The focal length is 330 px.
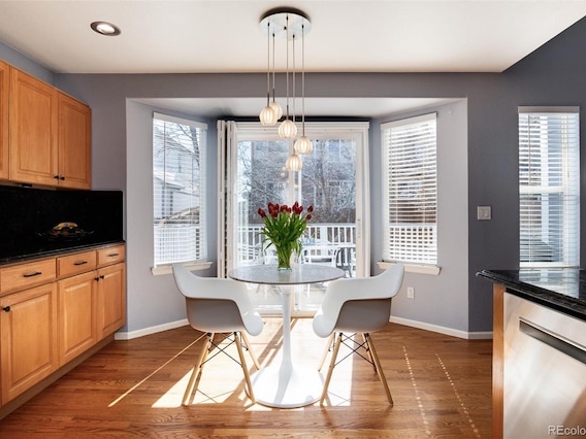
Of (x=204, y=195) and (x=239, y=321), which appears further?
(x=204, y=195)

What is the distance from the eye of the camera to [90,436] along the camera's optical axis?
5.75ft

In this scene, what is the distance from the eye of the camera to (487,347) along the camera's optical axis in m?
2.93

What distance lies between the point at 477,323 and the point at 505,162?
4.99 ft

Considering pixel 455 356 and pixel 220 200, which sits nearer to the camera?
pixel 455 356

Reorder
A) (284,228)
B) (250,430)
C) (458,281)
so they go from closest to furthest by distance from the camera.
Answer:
(250,430) < (284,228) < (458,281)

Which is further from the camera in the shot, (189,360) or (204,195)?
(204,195)

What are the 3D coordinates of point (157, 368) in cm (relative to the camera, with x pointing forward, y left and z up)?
(250, 103, -113)

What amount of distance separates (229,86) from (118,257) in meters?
1.87

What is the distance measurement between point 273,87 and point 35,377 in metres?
2.76

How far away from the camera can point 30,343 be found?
1.96 metres

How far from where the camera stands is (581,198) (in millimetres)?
3281

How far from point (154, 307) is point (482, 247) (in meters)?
3.18

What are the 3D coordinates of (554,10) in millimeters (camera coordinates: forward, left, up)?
(2196, -1688, 1350)

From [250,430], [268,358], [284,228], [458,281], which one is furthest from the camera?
[458,281]

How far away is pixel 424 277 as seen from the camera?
11.2 feet

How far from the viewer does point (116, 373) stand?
2.42 m

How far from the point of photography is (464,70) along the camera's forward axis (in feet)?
10.2

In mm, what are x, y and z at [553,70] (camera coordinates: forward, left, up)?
(3240, -2482, 1422)

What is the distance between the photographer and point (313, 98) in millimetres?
3133

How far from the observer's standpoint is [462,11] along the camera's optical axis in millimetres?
2195

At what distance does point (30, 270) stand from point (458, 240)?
3.38 m

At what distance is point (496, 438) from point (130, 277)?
9.62ft
